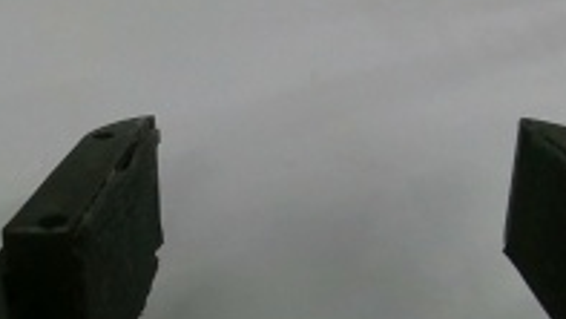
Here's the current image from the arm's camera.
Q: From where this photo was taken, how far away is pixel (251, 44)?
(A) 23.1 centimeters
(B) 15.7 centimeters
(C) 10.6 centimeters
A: (B)
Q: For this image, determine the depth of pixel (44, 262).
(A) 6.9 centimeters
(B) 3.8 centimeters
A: (A)
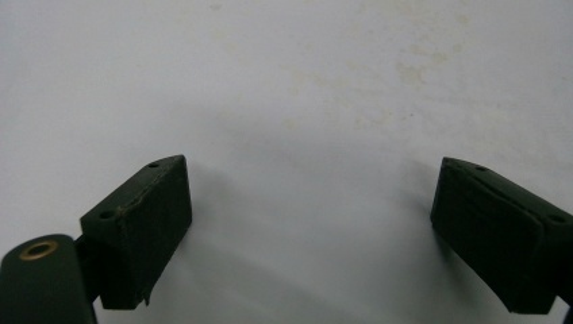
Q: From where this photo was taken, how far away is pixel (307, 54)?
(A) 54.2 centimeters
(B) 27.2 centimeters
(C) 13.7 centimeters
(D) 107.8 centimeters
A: (C)
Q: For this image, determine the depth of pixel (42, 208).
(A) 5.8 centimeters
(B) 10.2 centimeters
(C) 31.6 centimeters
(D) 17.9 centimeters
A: (B)
